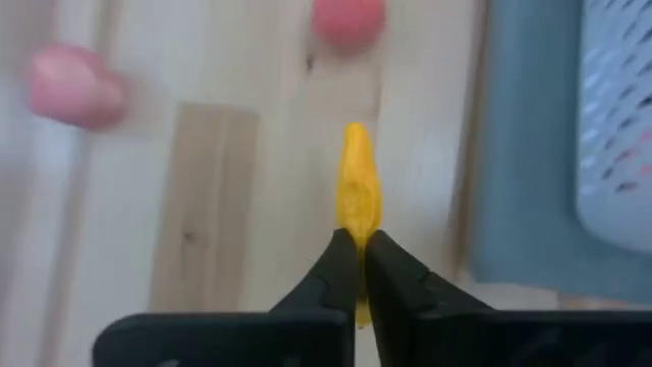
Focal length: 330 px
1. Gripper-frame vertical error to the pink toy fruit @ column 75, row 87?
Up by 4.7 cm.
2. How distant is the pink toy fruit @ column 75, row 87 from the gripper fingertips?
Roughly 12.0 cm.
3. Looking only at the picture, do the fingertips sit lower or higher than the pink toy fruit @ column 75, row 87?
Lower.
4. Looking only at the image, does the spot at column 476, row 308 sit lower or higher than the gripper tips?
Lower.
